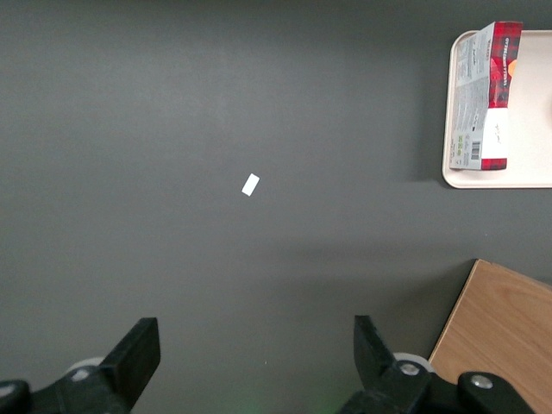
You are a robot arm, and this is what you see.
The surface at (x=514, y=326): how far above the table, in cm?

14.2 cm

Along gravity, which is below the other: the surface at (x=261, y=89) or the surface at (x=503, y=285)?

The surface at (x=261, y=89)

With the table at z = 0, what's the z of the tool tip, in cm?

45.2 cm

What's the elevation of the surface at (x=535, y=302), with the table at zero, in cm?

15.5 cm

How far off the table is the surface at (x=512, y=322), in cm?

13.5 cm

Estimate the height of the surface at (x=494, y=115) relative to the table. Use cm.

10.4 cm

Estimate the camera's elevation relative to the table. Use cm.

60.5 cm

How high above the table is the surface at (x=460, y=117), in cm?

1.9 cm

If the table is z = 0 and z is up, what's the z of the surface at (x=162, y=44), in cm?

0.0 cm

